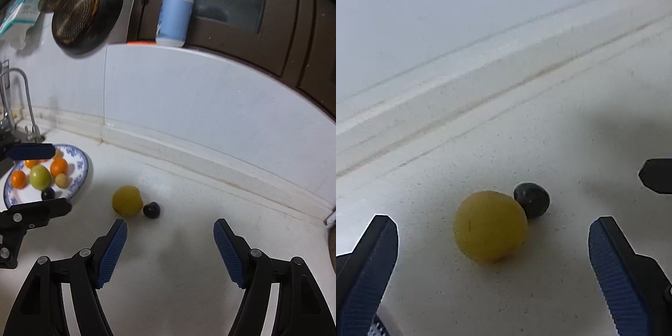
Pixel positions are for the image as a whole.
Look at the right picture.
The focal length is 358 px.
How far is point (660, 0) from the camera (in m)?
0.48
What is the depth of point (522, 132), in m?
0.34
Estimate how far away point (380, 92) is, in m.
0.32
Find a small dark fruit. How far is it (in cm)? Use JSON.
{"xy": [532, 199], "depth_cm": 24.9}
